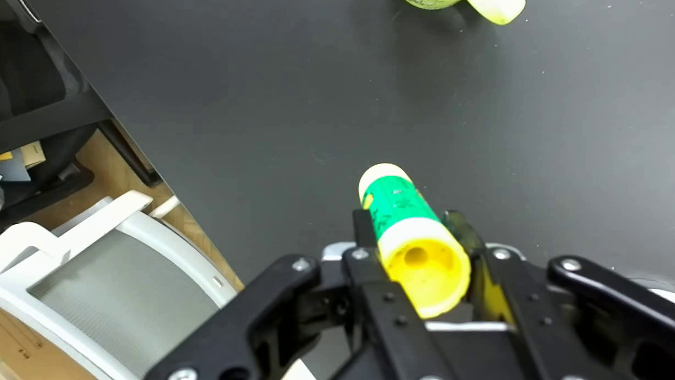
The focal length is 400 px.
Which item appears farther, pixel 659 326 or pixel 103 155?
pixel 103 155

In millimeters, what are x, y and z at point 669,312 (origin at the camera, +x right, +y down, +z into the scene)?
(81, 30, 98)

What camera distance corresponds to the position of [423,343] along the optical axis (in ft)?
0.26

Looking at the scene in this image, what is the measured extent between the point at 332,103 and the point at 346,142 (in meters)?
0.04

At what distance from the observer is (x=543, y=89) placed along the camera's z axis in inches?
14.93

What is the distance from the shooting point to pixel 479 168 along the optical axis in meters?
0.41

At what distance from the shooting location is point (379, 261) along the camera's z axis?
4.86 inches

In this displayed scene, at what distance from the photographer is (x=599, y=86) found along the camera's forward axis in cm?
37.3

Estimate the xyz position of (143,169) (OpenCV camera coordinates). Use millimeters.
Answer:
(-554, -57, 1155)

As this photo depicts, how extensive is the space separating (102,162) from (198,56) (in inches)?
32.70

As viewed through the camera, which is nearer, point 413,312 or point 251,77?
point 413,312

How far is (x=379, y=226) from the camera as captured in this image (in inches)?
5.92

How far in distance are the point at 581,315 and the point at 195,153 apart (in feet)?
1.33

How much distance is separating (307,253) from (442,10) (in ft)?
0.95

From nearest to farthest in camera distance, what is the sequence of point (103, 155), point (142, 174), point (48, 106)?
1. point (48, 106)
2. point (103, 155)
3. point (142, 174)

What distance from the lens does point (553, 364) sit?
0.243 ft

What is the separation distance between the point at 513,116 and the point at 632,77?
105mm

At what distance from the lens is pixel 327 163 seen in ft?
1.41

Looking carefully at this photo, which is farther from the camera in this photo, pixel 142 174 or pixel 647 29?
pixel 142 174

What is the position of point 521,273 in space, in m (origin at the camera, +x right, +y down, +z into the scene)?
(0.052, 0.024, 0.115)

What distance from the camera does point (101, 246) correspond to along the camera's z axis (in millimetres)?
718

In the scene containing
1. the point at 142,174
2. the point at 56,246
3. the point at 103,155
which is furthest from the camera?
the point at 142,174

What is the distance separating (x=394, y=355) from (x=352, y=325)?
39 millimetres
